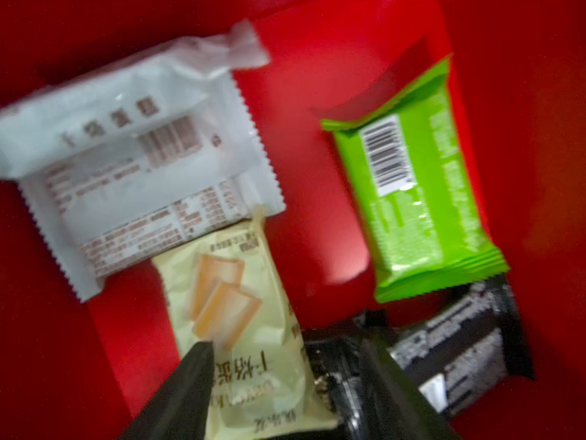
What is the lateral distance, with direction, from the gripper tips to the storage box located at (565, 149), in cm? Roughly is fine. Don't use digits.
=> Eight centimetres to the right
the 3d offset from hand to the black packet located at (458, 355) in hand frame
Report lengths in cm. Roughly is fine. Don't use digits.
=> Seven centimetres to the right / one centimetre down / one centimetre forward
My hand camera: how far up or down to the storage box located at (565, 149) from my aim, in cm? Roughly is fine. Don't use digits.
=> Seven centimetres up
